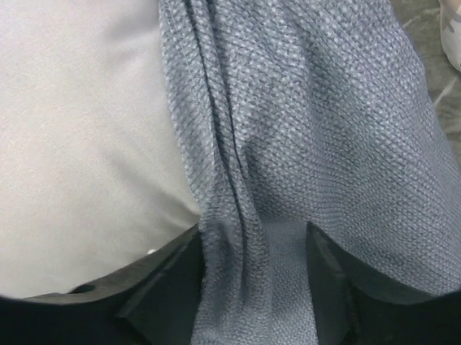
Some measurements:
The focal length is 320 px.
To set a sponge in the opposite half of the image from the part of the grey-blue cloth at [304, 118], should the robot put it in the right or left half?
left
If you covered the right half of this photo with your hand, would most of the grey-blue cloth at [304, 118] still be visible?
no
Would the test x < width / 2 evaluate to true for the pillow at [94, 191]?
yes
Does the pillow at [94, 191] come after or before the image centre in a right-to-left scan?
after
